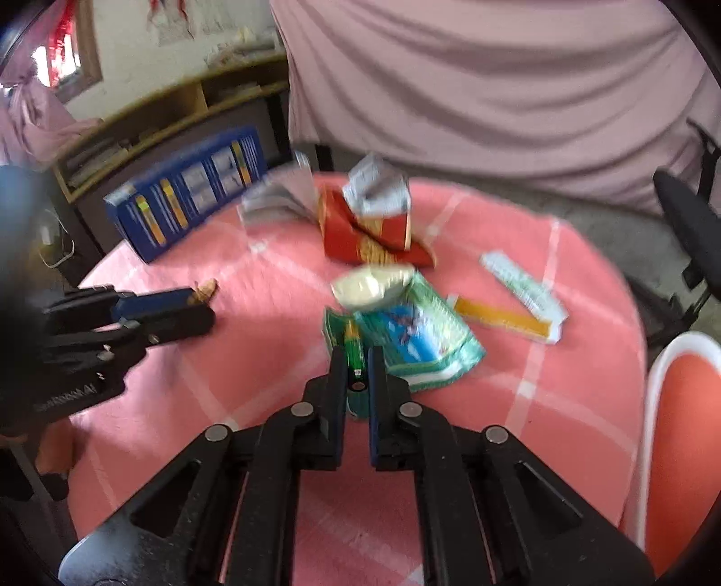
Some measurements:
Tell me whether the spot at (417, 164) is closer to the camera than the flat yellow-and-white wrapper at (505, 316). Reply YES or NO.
NO
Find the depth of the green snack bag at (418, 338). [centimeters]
~14.7 cm
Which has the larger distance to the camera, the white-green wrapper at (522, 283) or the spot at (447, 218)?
the spot at (447, 218)
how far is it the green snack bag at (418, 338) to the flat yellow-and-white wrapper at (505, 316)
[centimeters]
~5.8 cm
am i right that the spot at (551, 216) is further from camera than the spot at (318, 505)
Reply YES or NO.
YES
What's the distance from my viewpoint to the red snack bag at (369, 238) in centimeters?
~17.4 cm
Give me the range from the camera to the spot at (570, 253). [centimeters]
~19.0 cm
